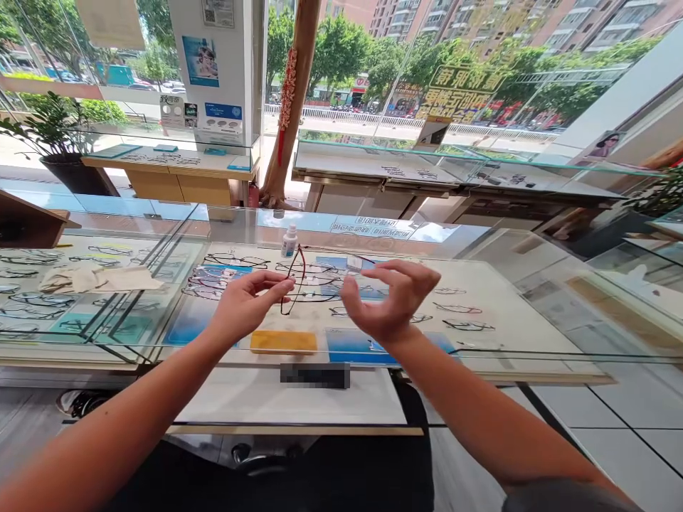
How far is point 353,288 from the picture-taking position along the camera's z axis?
0.916ft

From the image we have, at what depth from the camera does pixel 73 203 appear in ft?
8.033

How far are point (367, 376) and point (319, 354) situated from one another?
0.539ft

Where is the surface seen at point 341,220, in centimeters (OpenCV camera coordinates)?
(-2.7, -63.4, 303.1)

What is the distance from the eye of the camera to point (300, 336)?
1.794 ft

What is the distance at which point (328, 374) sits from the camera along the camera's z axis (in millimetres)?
549

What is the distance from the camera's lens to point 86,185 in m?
1.481

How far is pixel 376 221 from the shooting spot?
3.446m

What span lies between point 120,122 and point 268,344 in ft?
35.152

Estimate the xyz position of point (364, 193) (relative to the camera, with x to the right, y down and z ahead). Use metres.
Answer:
(0.197, -0.787, 2.217)

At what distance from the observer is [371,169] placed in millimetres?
2121

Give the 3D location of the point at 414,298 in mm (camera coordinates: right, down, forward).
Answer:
(72, 60, 260)

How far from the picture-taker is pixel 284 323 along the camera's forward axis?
581 mm

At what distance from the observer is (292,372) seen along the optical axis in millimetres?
517

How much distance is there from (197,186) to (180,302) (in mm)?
1588

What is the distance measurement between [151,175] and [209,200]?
1.601 ft
